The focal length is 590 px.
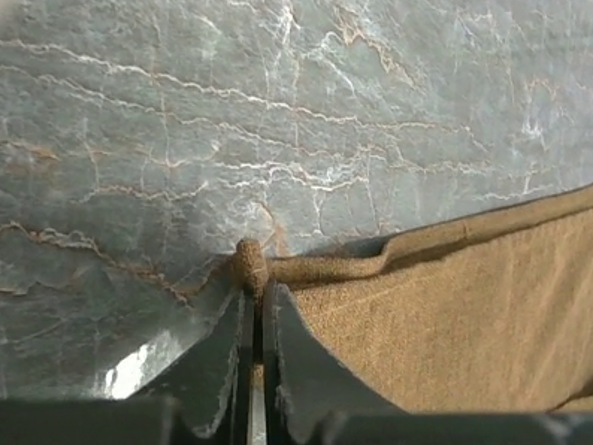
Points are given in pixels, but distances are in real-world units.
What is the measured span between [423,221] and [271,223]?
8.7 centimetres

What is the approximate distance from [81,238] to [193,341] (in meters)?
0.044

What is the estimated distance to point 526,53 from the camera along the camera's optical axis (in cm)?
29.3

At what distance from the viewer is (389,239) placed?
219 millimetres

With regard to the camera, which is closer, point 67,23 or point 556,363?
point 67,23

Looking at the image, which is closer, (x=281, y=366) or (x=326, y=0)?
(x=281, y=366)

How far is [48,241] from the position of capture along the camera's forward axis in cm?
12.1

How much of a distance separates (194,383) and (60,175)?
62 mm

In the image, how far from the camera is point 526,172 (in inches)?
12.22

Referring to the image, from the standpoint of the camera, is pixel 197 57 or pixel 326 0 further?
pixel 326 0

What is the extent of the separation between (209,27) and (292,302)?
0.237 feet

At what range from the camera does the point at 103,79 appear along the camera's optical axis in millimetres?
126

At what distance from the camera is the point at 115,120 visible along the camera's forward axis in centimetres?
12.9

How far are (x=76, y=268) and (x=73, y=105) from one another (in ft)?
0.116

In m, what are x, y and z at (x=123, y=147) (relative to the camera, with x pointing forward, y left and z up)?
(0.131, 0.040, 0.017)

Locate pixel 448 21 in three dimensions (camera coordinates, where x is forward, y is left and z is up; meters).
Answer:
(0.233, -0.060, 0.079)

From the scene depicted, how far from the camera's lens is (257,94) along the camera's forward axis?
0.528 ft

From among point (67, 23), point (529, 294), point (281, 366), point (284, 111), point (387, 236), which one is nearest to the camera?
point (281, 366)

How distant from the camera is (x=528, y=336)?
0.332 meters

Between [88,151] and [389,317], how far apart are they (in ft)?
0.441

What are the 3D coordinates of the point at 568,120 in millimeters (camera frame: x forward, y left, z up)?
(348, -158, 60)

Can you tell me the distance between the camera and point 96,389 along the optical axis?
0.439 feet

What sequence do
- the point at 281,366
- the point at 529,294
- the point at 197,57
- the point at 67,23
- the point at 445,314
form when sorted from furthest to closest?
1. the point at 529,294
2. the point at 445,314
3. the point at 197,57
4. the point at 67,23
5. the point at 281,366
